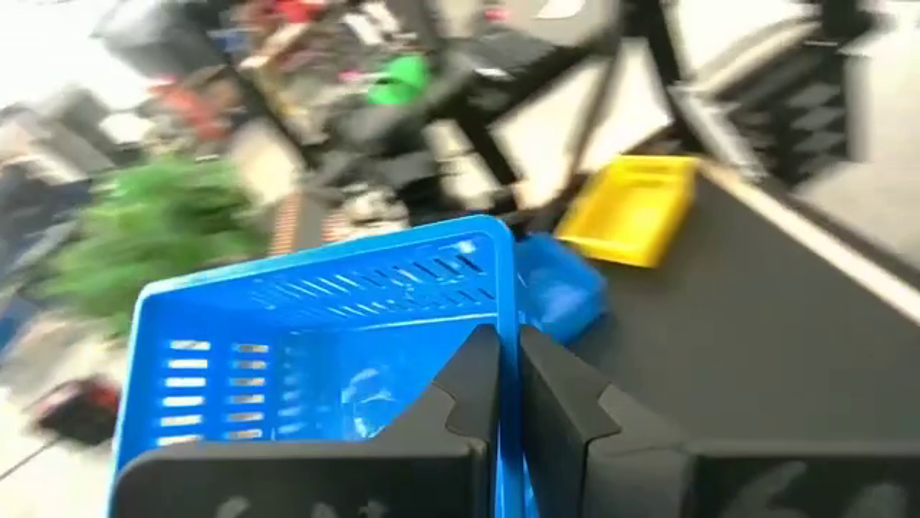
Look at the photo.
Depth comparison between the blue basket at [384, 297] and the top yellow basket at [621, 222]: which is farther? Answer in JSON. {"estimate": "top yellow basket"}
Wider than 60 mm? I mean the top yellow basket at [621, 222]. Answer in JSON. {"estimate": true}
Estimate the real-world distance between the top yellow basket at [621, 222] and the blue basket at [384, 297]. Report lengths in millimeters. Answer in JSON. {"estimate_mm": 525}
